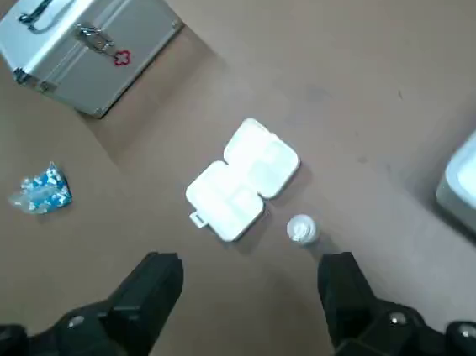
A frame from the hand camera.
How long is the blue foil packet seen at (41, 191) from one end to the other?
[a] 9.9 cm
[b] 20.3 cm
=> [a] 9.9 cm
From this vantage point, how far off is the small medicine bottle seen at (302, 227)?
[a] 81.8 cm
[b] 56.0 cm
[c] 38.4 cm
=> [c] 38.4 cm
How much jaw opening does the blue foil packet seen at (41, 191) require?
[a] 11.5 cm
[b] 30.1 cm
[c] 7.1 cm
[d] 18.6 cm
=> [c] 7.1 cm
Depth to the white medicine box seen at (242, 180), please.
[a] 46.8 cm
[b] 101.9 cm
=> [a] 46.8 cm
